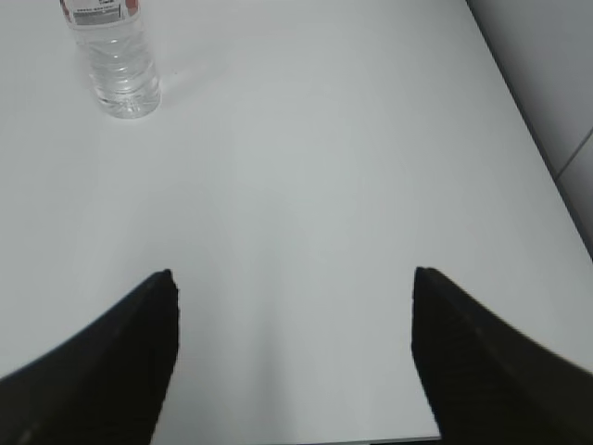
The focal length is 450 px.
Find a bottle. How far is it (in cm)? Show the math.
Position in the image: (107, 30)
Edge pixels: (88, 61), (148, 45)
Size in pixels = sqrt((148 - 88)**2 + (61 - 45)**2) = 62 px
Physical size ~ 5.4 cm
Distance = focal length * physical size / size in pixels = 450 * 5.4 / 62 = 39.2 cm
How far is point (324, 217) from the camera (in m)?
0.409
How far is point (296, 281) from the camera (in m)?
0.372
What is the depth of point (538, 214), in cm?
42.3
